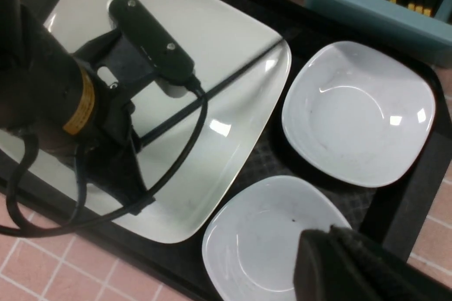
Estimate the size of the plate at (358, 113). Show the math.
Real size ≈ 12.9 cm
Edges: (294, 80), (420, 149)
Size in the image = √((420 − 294)² + (149 − 80)²) = 144 px
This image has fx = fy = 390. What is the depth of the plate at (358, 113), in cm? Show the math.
Depth = focal length × real size / size in the image = 390 × 12.9 / 144 = 34.9 cm
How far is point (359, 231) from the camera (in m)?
0.37
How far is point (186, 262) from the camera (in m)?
0.37
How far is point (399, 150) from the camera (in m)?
0.37
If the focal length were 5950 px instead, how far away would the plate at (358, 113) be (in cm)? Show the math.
Depth = focal length × real size / size in the image = 5950 × 12.9 / 144 = 533.0 cm
